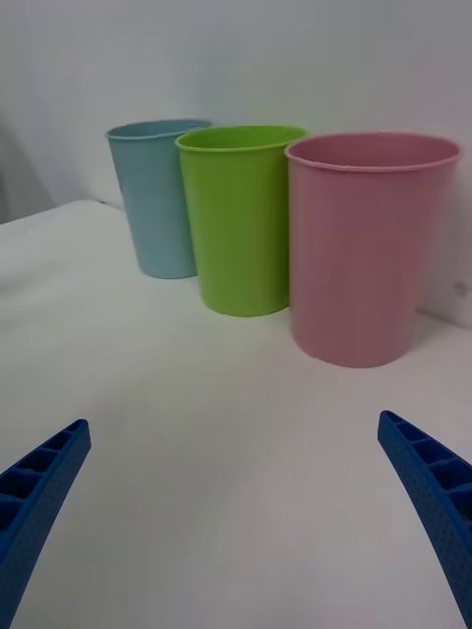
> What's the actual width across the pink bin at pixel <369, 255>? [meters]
0.144 meters
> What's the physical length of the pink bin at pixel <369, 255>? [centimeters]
26.2 centimeters
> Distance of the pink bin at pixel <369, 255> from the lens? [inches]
14.1 inches
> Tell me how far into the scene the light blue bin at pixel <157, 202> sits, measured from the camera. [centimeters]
55.9 centimeters
